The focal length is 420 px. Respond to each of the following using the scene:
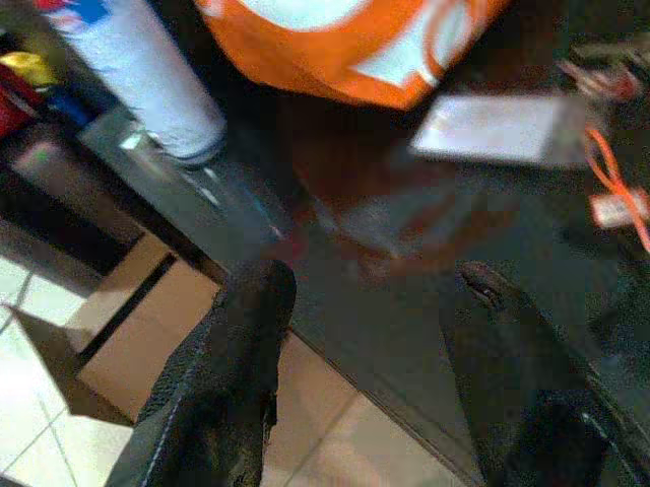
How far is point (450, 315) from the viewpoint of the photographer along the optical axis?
93 millimetres

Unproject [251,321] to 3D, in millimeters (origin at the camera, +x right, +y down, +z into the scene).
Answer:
(-13, 14, 72)

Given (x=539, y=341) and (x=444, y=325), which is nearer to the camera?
(x=539, y=341)

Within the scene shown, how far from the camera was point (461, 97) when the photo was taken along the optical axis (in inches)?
12.08

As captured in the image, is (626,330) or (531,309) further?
(626,330)

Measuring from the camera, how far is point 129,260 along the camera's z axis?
32.06 inches

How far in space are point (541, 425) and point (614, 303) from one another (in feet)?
0.530

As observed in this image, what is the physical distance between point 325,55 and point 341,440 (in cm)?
73.3

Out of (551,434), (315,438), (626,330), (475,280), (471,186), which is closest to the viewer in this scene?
(551,434)

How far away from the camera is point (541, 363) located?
0.064 m

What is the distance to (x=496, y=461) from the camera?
70 millimetres

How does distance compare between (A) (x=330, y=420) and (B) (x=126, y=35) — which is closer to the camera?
(B) (x=126, y=35)

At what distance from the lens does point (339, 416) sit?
2.720 ft

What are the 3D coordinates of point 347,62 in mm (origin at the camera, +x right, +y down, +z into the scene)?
(15, -143, 326)

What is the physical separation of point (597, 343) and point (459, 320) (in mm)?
136

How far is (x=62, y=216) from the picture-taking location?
88.6cm

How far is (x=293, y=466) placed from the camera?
0.821 m

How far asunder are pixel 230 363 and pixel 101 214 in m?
0.974

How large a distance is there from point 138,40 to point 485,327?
1.135 ft

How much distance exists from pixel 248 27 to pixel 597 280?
0.981 feet

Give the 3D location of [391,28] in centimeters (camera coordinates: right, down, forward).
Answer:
(4.8, -16.3, 31.3)

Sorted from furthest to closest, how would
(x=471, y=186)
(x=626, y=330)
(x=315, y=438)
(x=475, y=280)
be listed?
(x=315, y=438)
(x=471, y=186)
(x=626, y=330)
(x=475, y=280)

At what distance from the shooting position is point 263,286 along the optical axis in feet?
0.261
